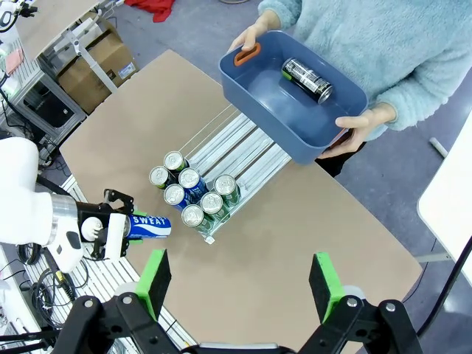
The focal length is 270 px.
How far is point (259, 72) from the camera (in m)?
0.609
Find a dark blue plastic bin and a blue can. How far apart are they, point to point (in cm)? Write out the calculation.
Dark blue plastic bin: at (300, 125), depth: about 56.6 cm
Blue can: at (190, 180), depth: about 62.3 cm
Gap in the image plane: about 27.8 cm
Depth gap = 62.3 - 56.6 = 5.7 cm
Distance = sqrt(gap in the image plane^2 + depth gap^2) = sqrt(27.8^2 + 5.7^2) = 28.4 cm
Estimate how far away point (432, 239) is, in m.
1.469
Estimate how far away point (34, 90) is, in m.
1.733
